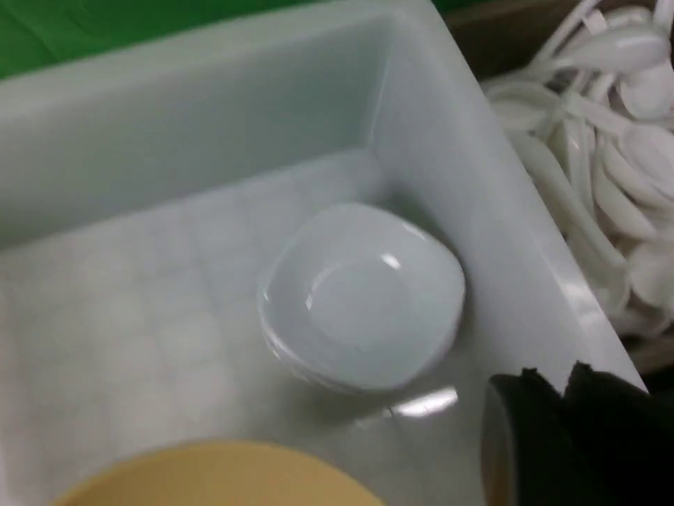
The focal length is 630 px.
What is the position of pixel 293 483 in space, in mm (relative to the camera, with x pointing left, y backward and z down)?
(22, -322, 118)

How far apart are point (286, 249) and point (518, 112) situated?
204 millimetres

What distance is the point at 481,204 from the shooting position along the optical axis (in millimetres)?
396

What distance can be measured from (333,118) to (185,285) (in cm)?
17.5

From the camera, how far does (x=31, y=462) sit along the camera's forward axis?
1.437 ft

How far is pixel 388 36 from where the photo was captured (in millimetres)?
436

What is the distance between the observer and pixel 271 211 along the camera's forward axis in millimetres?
519

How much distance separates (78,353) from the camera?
1.550 feet

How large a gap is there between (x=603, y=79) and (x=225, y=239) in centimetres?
31.4

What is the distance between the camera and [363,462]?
448mm

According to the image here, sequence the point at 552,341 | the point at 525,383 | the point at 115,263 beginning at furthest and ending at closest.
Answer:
1. the point at 115,263
2. the point at 552,341
3. the point at 525,383

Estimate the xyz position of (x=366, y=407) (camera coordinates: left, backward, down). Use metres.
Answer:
(-0.021, -0.461, 0.113)

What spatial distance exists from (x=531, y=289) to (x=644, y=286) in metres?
0.10

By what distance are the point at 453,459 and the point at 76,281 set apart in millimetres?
317

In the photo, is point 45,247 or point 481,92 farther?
point 45,247

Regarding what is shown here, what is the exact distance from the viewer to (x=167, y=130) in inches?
17.78

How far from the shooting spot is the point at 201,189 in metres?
0.52

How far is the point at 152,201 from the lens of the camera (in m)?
0.52

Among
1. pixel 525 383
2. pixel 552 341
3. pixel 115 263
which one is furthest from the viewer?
pixel 115 263

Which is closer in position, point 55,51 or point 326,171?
point 55,51

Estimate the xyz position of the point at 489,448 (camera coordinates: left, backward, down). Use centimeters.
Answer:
(-2.8, -11.7, 3.6)

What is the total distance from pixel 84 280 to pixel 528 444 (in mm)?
463
